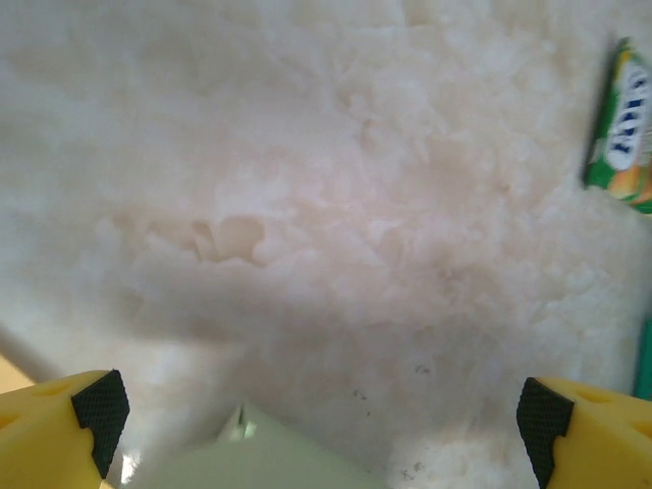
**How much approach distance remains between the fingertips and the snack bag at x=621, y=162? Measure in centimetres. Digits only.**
28.0

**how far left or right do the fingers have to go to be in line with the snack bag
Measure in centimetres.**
right 26.4

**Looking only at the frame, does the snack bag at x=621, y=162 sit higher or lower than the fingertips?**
higher

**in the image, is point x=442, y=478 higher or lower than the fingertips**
lower

